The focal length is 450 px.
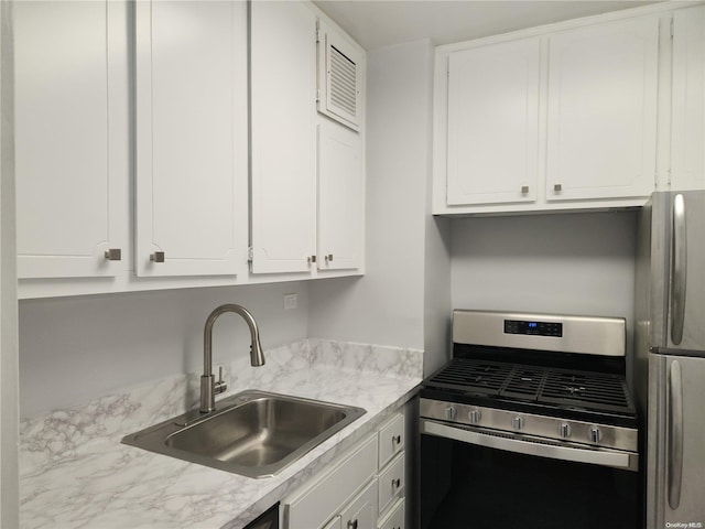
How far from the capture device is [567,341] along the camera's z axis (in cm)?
220

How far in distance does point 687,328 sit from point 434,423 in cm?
98

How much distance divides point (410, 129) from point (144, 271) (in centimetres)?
148

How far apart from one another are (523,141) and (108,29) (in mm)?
1705

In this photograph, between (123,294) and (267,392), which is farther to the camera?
(267,392)

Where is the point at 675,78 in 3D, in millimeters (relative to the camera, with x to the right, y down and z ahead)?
(1304, -748, 1828)

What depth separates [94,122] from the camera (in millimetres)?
1007

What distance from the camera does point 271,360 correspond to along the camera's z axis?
2.14 meters

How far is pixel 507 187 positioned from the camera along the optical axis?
83.3 inches

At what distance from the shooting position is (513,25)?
80.4 inches

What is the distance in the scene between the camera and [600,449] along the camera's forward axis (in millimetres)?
1641

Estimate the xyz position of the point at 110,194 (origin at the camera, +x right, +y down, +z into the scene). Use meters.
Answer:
(-0.56, -0.16, 1.05)

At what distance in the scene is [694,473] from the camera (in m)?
1.46

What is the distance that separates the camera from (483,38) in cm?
215

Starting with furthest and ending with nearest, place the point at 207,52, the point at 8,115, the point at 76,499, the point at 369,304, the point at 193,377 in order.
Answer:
1. the point at 369,304
2. the point at 193,377
3. the point at 207,52
4. the point at 76,499
5. the point at 8,115

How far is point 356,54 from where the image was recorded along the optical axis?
217 cm

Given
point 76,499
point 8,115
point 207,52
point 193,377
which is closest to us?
point 8,115

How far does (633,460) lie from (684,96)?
142 centimetres

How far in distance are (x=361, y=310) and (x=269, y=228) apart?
0.86m

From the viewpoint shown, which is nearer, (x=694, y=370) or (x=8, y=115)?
(x=8, y=115)

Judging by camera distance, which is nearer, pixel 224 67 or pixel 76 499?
pixel 76 499

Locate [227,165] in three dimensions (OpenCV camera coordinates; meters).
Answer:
(-0.39, -0.31, 1.40)

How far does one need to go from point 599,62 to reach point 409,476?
200 cm
